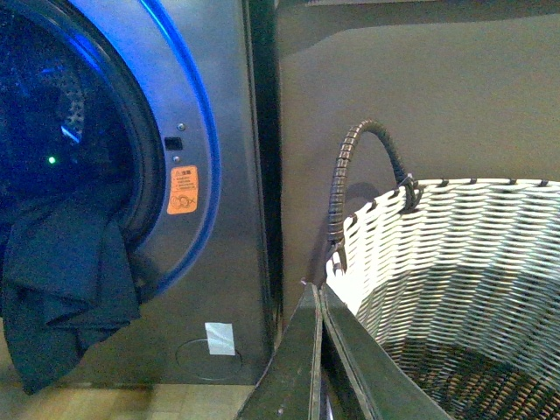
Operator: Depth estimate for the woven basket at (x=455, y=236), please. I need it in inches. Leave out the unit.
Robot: 16.7
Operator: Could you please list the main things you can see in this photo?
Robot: I can see a front-loading machine with a round door, a dark blue cloth, a basket with a brown handle, and part of a dark gripper.
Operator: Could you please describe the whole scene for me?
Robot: The scene looks like a laundry area, with a grey front-loading machine whose round opening has a dark blue cloth draped out of it. To the right is a white woven basket with a brown wrapped handle. The tip of a dark gripper reaches in from the bottom of the view, above a light-coloured floor.
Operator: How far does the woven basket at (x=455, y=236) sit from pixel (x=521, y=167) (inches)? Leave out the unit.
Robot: 4.2
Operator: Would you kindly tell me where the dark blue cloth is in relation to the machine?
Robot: The dark blue cloth is hanging out of the machine's round opening on the left.
